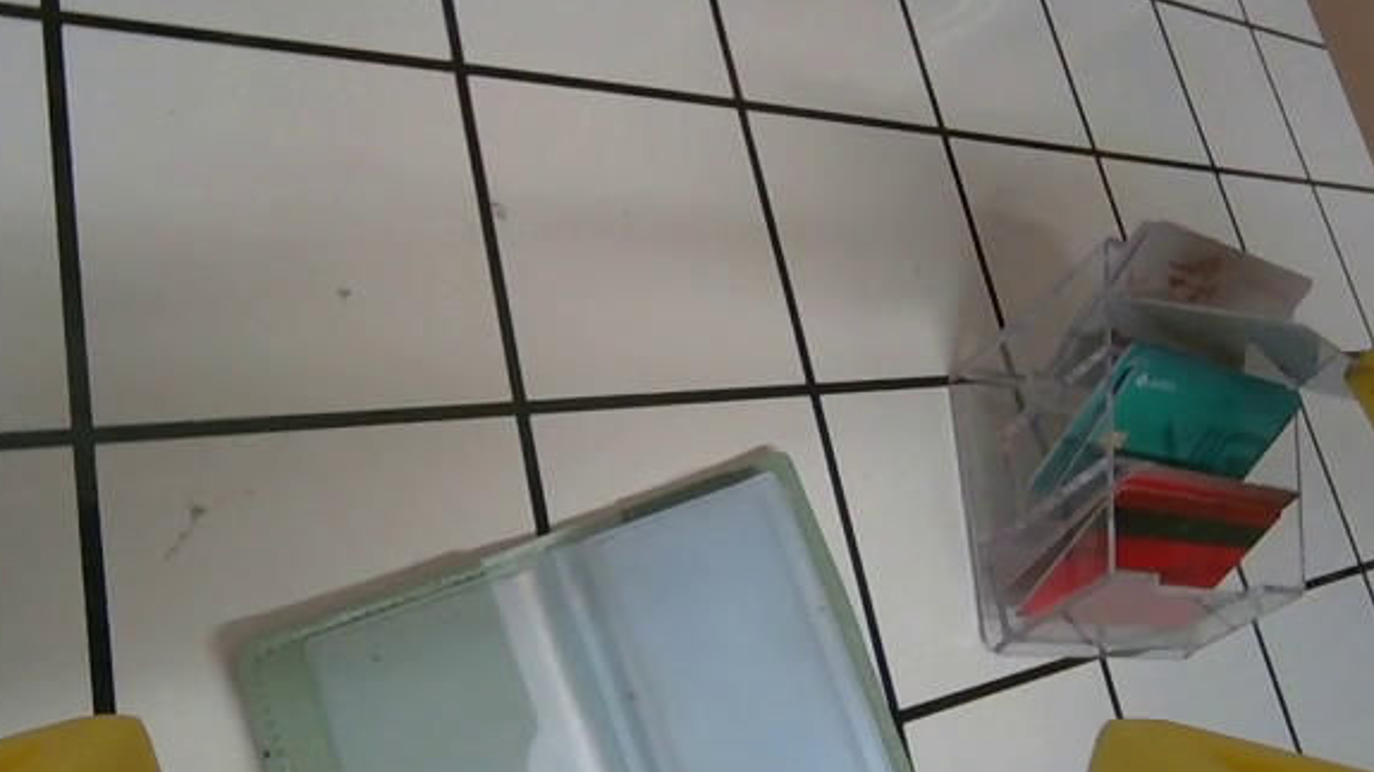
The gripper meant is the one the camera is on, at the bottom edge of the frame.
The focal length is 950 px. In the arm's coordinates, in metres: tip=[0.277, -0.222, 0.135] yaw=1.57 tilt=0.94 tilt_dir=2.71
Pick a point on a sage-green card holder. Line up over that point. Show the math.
Sage-green card holder: at (553, 761)
Spot straight below the gripper: (325, 769)
Gap right in the image ≈ 0.051 m
Gap up in the image ≈ 0.003 m
Image right, in the arm's axes = (cos(yaw), sin(yaw)) = (cos(1.57), sin(1.57)) = (0.001, 1.000)
Image up, in the arm's axes = (-sin(yaw), cos(yaw)) = (-1.000, 0.001)
Move = gap right · image right + gap up · image up = 0.051 · (0.001, 1.000) + 0.003 · (-1.000, 0.001) = (-0.003, 0.051) m
New position = tip + move = (0.277, -0.222) + (-0.003, 0.051) = (0.274, -0.171) m
Distance to move = √((-0.003)² + 0.051²) = 0.051 m
Lined up before moving (within 0.02 m)? 0.051 ≥ 0.02, so no
